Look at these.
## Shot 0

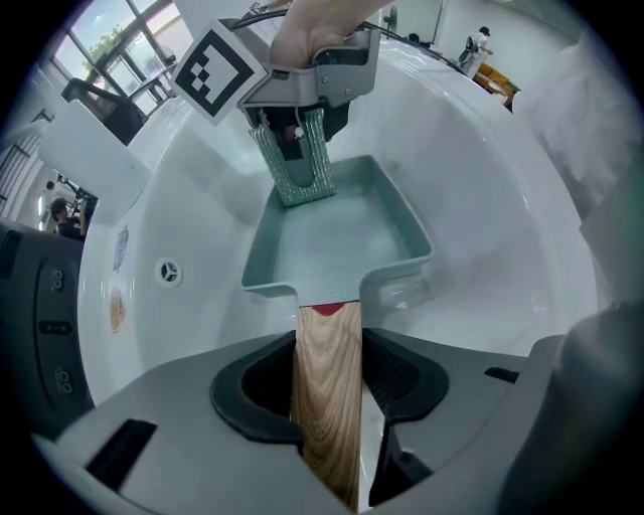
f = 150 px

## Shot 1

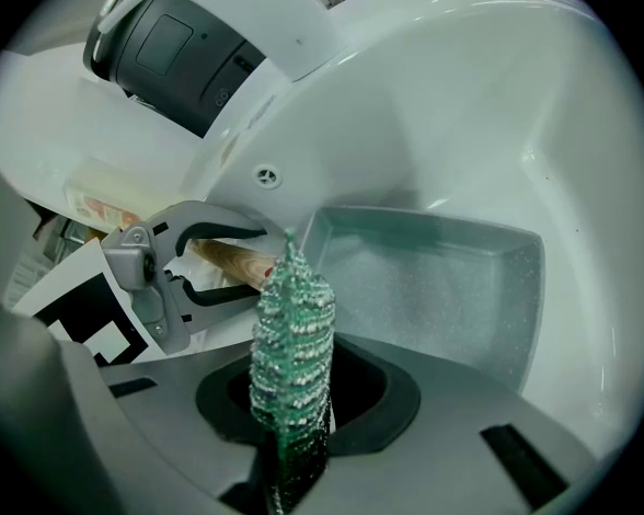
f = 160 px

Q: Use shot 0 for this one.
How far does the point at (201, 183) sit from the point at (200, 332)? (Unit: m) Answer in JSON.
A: {"value_m": 0.180}
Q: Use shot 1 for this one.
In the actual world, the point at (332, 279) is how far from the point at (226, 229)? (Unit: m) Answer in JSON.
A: {"value_m": 0.110}
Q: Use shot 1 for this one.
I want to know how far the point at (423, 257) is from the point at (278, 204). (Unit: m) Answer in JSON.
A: {"value_m": 0.152}
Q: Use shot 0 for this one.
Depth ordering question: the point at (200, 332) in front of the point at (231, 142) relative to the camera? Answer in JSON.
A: {"value": true}
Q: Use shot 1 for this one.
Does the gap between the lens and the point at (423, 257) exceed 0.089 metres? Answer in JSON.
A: {"value": true}
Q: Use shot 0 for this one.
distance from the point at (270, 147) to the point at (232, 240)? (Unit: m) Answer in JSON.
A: {"value_m": 0.131}
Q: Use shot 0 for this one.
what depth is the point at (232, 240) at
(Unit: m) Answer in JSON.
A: {"value_m": 0.194}
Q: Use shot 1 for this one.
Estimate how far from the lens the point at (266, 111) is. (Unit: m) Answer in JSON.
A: {"value_m": 0.103}
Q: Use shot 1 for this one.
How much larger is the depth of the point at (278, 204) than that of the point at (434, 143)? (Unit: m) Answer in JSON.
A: {"value_m": 0.061}
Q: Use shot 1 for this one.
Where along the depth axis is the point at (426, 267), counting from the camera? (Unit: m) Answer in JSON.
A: {"value_m": 0.135}
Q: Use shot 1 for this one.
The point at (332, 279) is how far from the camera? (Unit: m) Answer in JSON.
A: {"value_m": 0.152}
